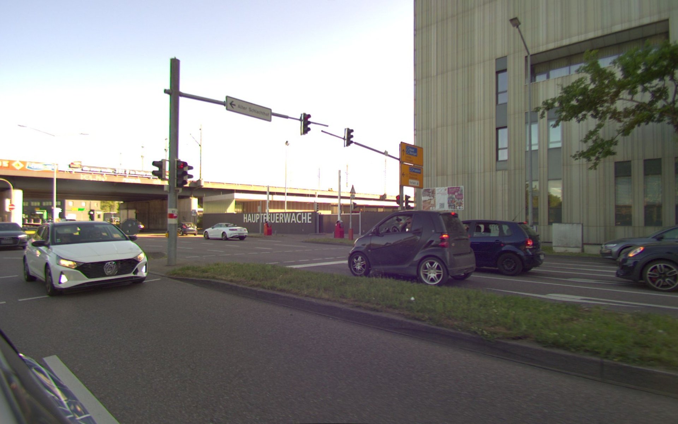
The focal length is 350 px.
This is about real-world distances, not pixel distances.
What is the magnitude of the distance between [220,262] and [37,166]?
42448mm

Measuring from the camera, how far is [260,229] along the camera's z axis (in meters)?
42.3

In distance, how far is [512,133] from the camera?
2411 cm

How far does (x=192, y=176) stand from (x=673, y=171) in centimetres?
2392

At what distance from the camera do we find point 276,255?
14.4 m

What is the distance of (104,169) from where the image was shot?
146ft

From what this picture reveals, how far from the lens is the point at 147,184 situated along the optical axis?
47796mm

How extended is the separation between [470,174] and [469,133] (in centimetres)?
296

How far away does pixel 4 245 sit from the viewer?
17838 millimetres

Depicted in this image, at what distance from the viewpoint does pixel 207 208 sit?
50.7 metres

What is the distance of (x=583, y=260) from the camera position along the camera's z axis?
44.8 feet

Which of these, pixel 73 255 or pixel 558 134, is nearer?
pixel 73 255

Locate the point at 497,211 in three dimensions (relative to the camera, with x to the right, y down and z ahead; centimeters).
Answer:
(1149, 5, 2468)

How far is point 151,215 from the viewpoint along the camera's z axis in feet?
200

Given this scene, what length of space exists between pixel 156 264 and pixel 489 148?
2258 centimetres

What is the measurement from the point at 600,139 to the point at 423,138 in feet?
42.3

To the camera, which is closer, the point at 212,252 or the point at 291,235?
the point at 212,252

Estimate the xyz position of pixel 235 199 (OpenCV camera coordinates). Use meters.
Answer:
(-13.33, -1.45, 47.65)

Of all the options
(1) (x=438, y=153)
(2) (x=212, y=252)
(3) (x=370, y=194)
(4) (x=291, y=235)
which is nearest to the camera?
(2) (x=212, y=252)

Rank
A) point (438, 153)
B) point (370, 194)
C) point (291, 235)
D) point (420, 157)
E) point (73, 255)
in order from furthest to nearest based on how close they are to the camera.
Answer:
1. point (370, 194)
2. point (291, 235)
3. point (438, 153)
4. point (420, 157)
5. point (73, 255)

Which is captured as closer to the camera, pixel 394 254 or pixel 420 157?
pixel 394 254

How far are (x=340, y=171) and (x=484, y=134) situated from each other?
36.2 ft

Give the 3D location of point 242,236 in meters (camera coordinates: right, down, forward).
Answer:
(-7.21, 1.98, 27.85)
